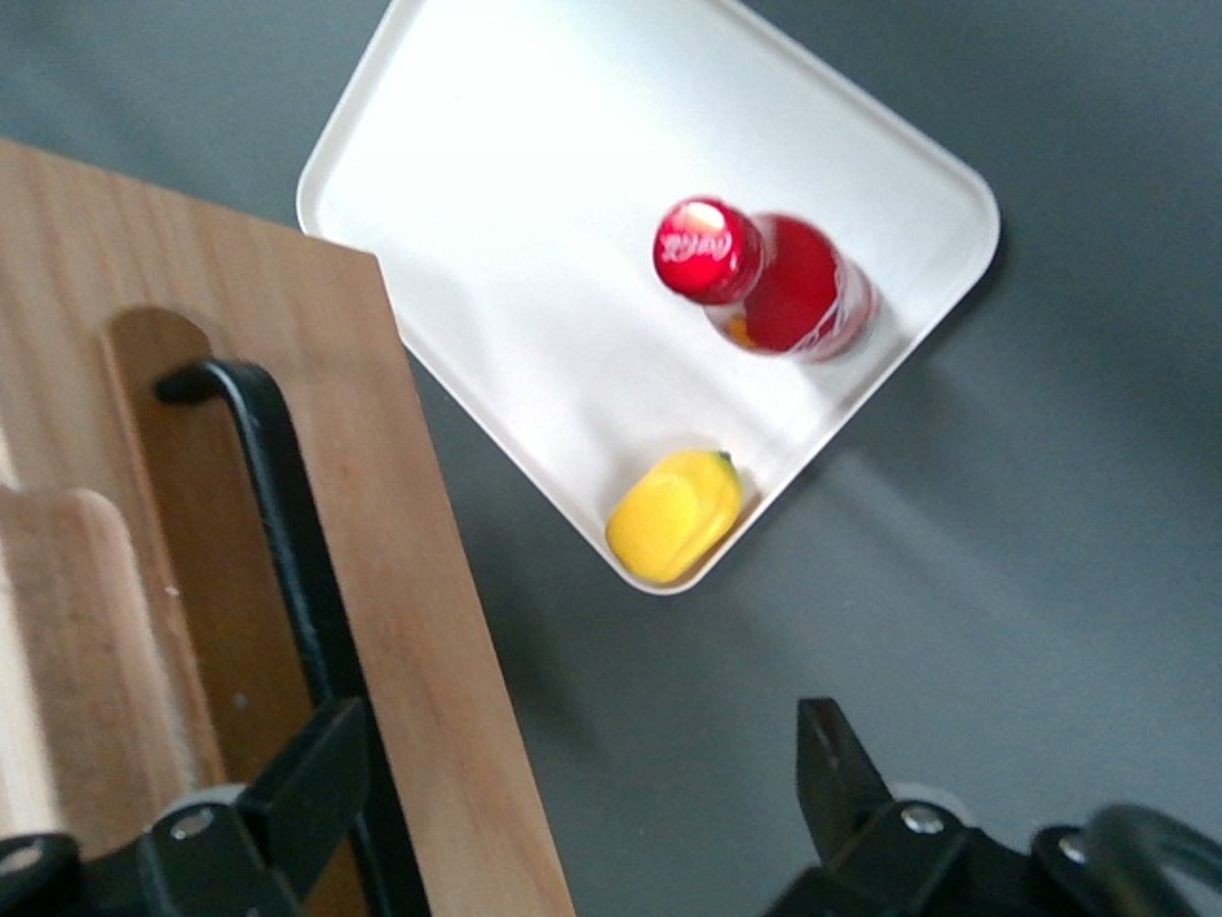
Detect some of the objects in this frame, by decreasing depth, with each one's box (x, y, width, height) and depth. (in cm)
- white tray: [298, 0, 701, 594]; 44.8 cm
- yellow toy fruit: [605, 451, 138, 134]; 37.2 cm
- red bottle: [653, 197, 225, 164]; 24.7 cm

